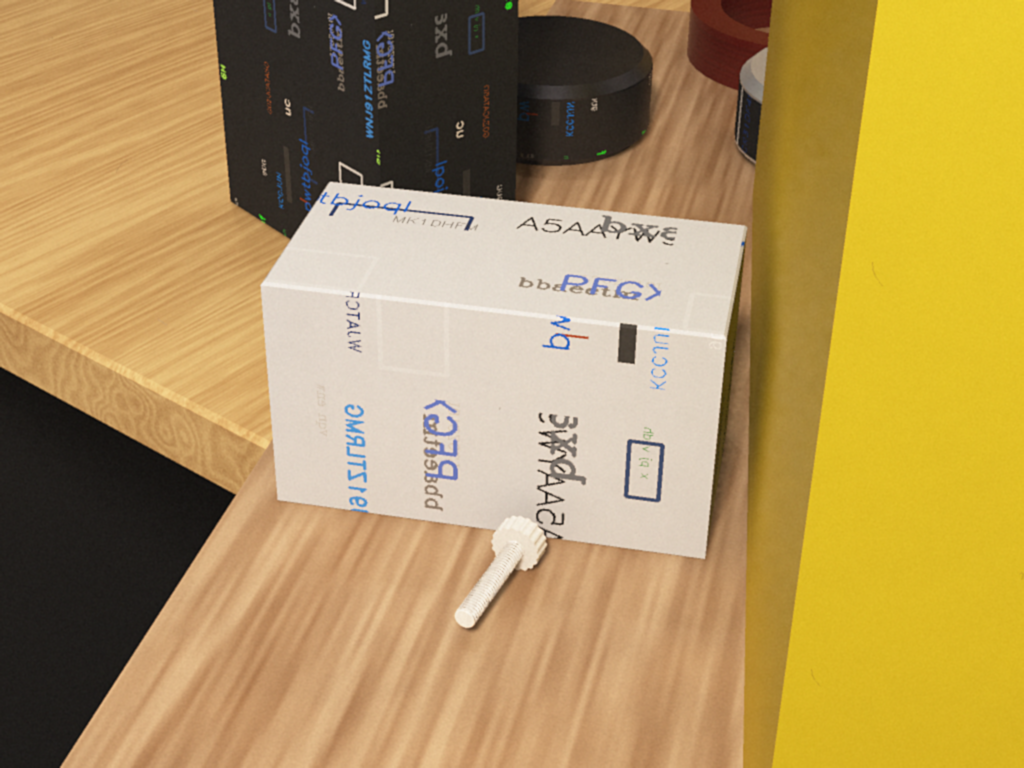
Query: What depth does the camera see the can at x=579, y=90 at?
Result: about 66.5 cm
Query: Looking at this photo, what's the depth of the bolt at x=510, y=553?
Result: about 45.8 cm
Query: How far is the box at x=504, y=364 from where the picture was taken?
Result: about 45.0 cm
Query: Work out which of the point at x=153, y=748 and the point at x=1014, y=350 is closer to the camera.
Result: the point at x=1014, y=350
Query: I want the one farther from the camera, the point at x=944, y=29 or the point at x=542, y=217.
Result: the point at x=542, y=217
